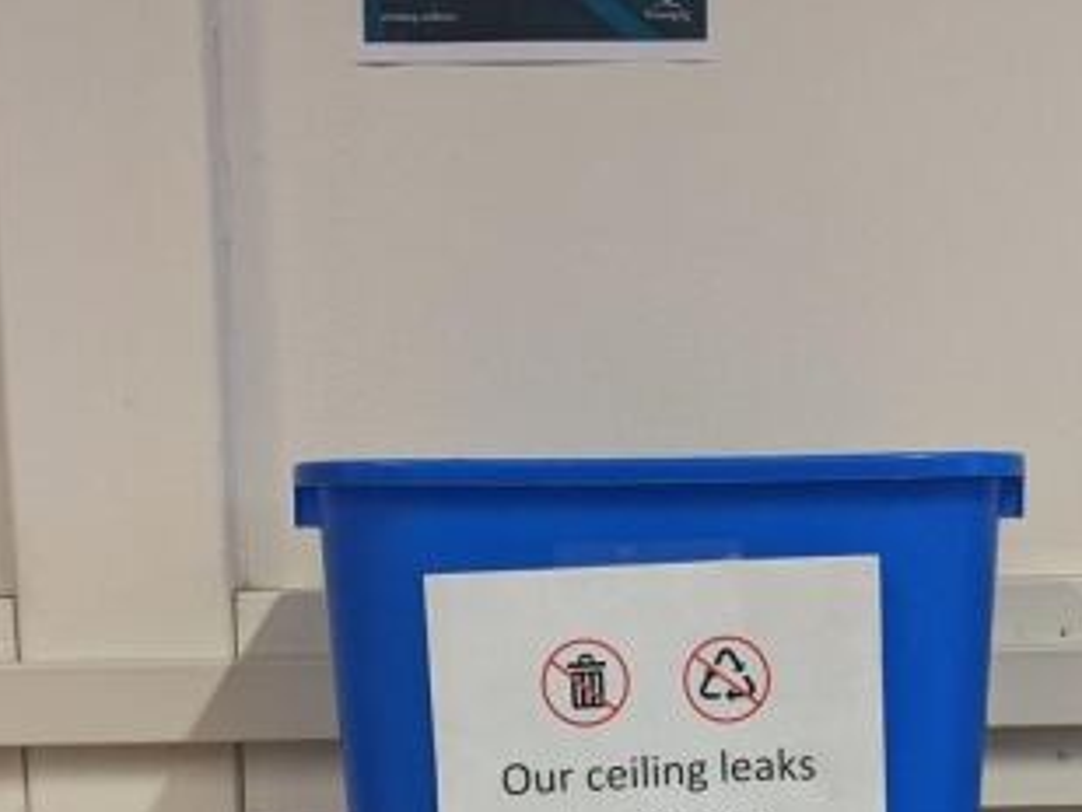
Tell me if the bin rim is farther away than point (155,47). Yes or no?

no

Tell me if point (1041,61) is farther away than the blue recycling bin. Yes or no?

yes

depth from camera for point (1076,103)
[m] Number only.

1.44

